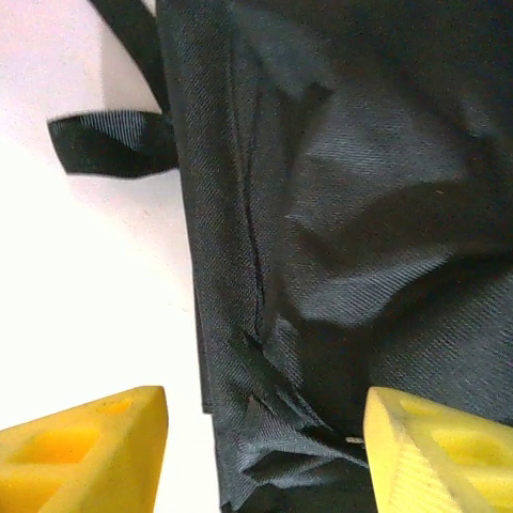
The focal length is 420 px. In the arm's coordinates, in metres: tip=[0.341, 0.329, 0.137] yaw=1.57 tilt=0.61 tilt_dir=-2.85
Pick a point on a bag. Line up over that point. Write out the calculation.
Bag: at (392, 160)
Where the gripper would land: (290, 377)
Offset right in the image ≈ 0.032 m
Offset up in the image ≈ 0.065 m
Image right, in the arm's axes = (cos(yaw), sin(yaw)) = (cos(1.57), sin(1.57)) = (0.001, 1.000)
Image up, in the arm's axes = (-sin(yaw), cos(yaw)) = (-1.000, 0.001)
Move = offset right · image right + offset up · image up = 0.032 · (0.001, 1.000) + 0.065 · (-1.000, 0.001) = (-0.065, 0.032) m
Goal = tip + move = (0.341, 0.329) + (-0.065, 0.032) = (0.276, 0.361) m
Distance to move = √((-0.065)² + 0.032²) = 0.072 m
Lined up before moving (within 0.02 m)? 0.072 ≥ 0.02, so no
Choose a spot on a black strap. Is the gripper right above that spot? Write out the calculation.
Black strap: at (111, 143)
Where the gripper would land: (290, 377)
Offset right in the image ≈ -0.096 m
Offset up in the image ≈ 0.101 m
Image right, in the arm's axes = (cos(yaw), sin(yaw)) = (cos(1.57), sin(1.57)) = (0.001, 1.000)
Image up, in the arm's axes = (-sin(yaw), cos(yaw)) = (-1.000, 0.001)
Move = offset right · image right + offset up · image up = -0.096 · (0.001, 1.000) + 0.101 · (-1.000, 0.001) = (-0.101, -0.096) m
Goal = tip + move = (0.341, 0.329) + (-0.101, -0.096) = (0.240, 0.233) m
Distance to move = √((-0.101)² + (-0.096)²) = 0.139 m
Lined up (within 0.02 m)? 0.139 ≥ 0.02, so no
